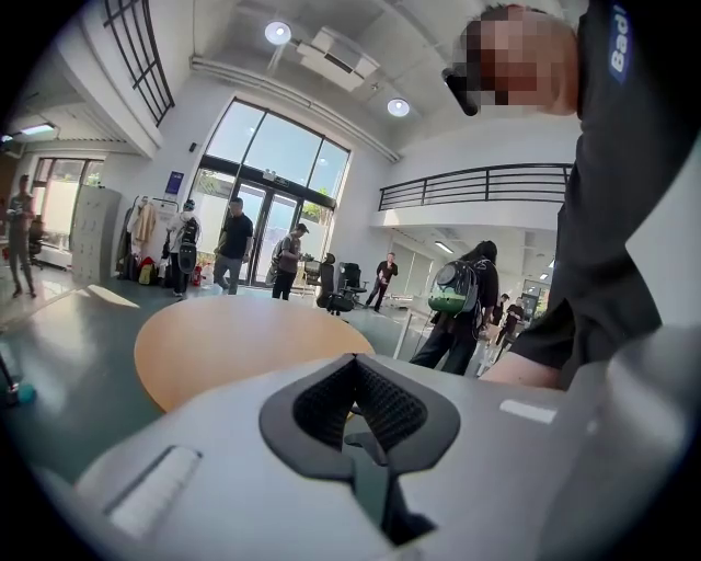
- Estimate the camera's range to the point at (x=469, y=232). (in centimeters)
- about 314.2 cm
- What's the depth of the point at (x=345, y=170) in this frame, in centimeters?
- about 414.1 cm
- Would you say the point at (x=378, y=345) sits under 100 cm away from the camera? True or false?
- false
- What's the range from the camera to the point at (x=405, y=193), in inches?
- about 159.8 in
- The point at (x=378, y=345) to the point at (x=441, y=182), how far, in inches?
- about 146.3 in
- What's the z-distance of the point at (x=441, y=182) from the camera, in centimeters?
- about 321.3 cm
